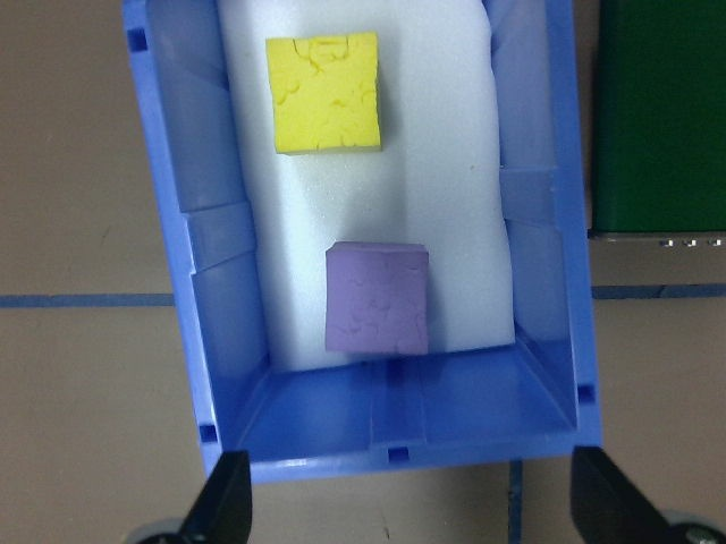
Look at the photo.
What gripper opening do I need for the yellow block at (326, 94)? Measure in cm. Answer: about 5.7 centimetres
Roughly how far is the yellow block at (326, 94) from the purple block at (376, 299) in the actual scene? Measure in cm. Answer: about 11.6 centimetres
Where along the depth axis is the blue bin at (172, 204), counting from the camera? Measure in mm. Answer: about 249 millimetres
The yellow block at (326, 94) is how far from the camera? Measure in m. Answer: about 0.284 metres
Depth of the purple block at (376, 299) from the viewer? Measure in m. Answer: about 0.300 metres
